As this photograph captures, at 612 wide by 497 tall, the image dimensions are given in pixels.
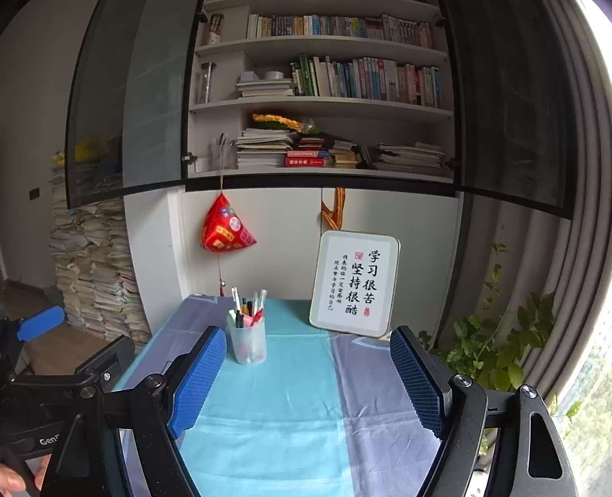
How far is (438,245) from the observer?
884 mm

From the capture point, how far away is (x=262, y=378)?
17.02 inches

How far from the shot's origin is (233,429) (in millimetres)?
312

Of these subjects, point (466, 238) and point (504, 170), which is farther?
point (466, 238)

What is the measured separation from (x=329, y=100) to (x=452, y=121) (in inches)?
18.58

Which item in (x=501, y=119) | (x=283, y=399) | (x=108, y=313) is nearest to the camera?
(x=283, y=399)

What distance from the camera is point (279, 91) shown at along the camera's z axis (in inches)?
31.30

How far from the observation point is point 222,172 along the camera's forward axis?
85.2 centimetres

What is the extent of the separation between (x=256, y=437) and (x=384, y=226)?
762mm

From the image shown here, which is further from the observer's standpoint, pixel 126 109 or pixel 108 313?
pixel 108 313

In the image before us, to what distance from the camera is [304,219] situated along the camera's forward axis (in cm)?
87.6

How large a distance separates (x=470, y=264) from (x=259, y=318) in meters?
0.832

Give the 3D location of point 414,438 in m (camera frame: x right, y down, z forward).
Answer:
(0.167, 0.291, 0.285)

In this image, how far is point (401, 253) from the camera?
90.1cm

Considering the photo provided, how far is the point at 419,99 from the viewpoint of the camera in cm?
86.1

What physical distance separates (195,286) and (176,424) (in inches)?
39.57

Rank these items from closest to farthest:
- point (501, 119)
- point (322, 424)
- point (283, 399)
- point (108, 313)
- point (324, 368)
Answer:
point (322, 424), point (283, 399), point (324, 368), point (501, 119), point (108, 313)

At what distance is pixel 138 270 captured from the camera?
2.941 feet

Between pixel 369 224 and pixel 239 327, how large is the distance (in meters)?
0.596

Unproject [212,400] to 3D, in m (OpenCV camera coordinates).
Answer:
(-0.166, 0.263, 0.367)

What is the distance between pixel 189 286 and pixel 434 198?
3.337 feet

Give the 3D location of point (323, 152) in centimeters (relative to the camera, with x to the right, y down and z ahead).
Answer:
(5.9, -32.8, 82.6)

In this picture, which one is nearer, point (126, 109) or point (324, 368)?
point (324, 368)
